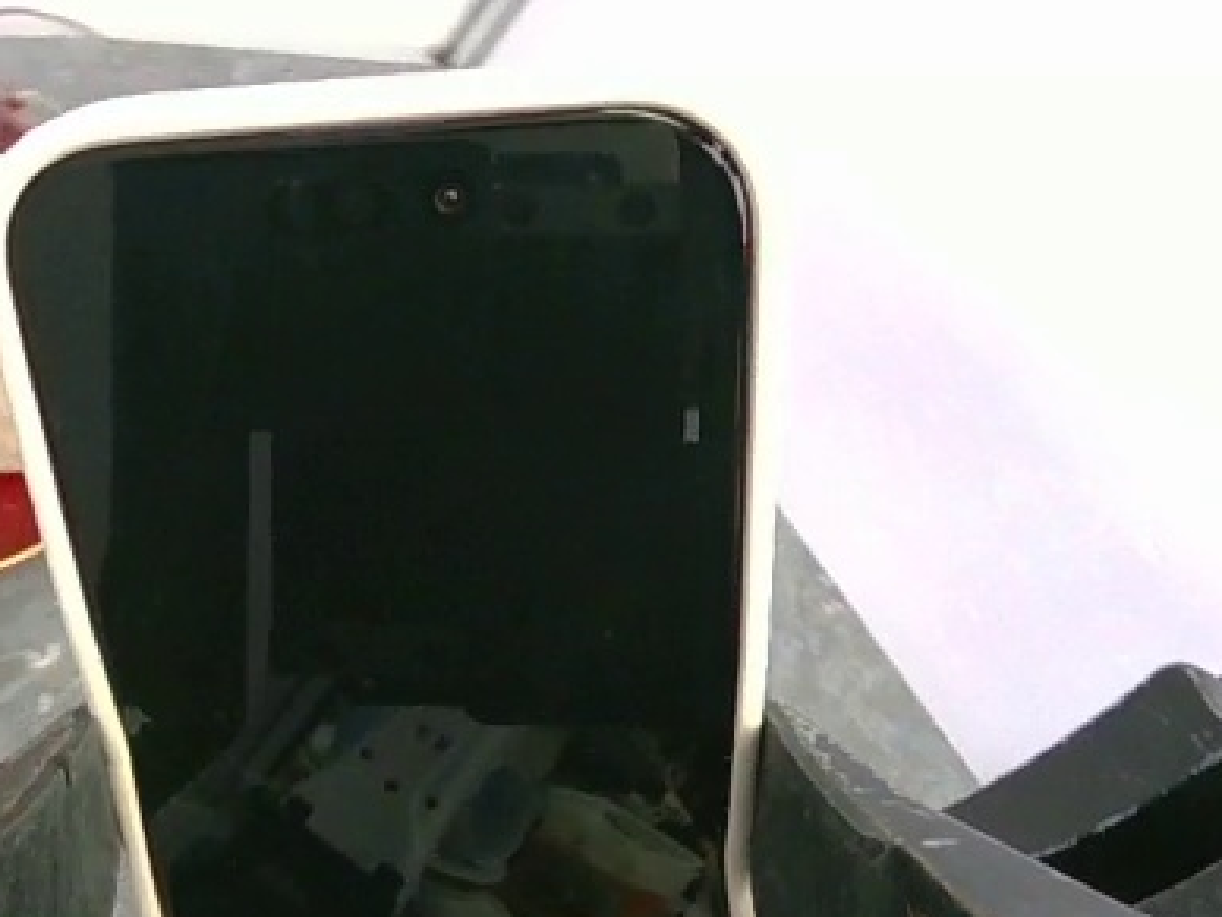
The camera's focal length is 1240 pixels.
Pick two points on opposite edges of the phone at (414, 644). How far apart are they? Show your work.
Real size ≈ 7.3 cm
Edge pixels: (84, 668), (765, 619)
Size in pixels = √((765 − 84)² + (668 − 619)²) = 683 px
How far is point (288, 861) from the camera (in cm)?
14.8
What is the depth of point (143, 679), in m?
0.136
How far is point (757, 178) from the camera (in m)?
0.108
